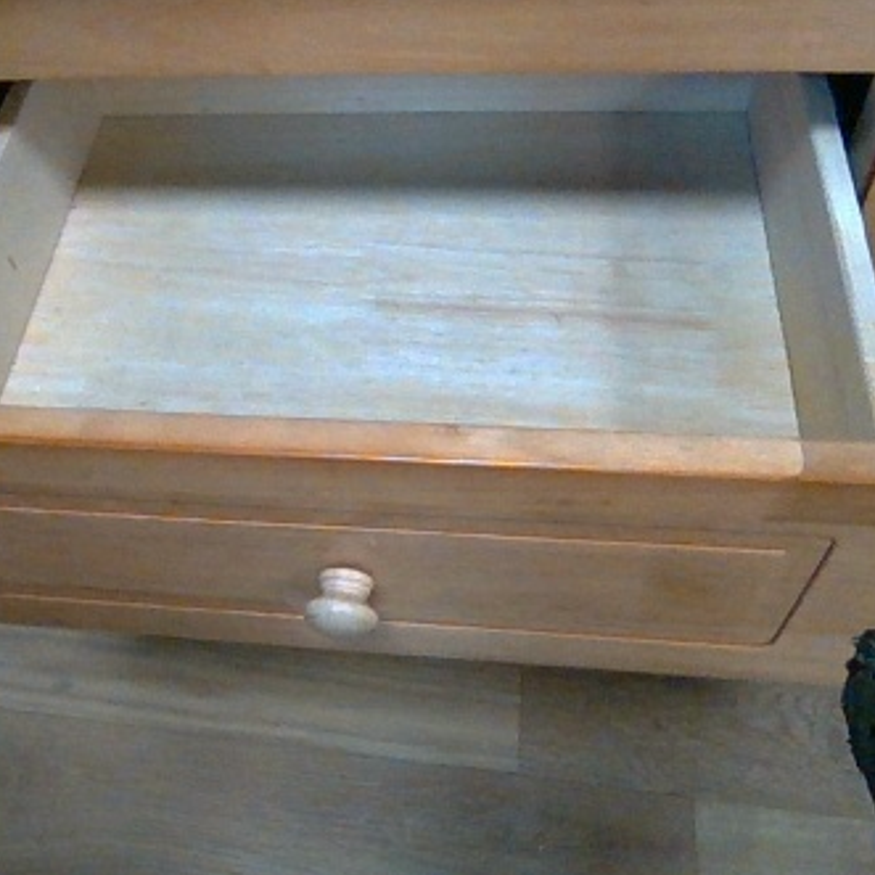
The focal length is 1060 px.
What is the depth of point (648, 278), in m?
0.456
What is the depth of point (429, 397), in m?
0.434
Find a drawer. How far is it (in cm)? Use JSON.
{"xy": [524, 355], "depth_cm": 44.0}
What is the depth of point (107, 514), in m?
0.342
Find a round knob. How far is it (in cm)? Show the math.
Location: (342, 611)
Edge pixels: (341, 569), (341, 635)
Span in pixels = 635 - 569 = 66 px
Real span ≈ 2.1 cm
Depth = focal length · real span / span in pixels = 1060 · 2.1 / 66 = 33.7 cm
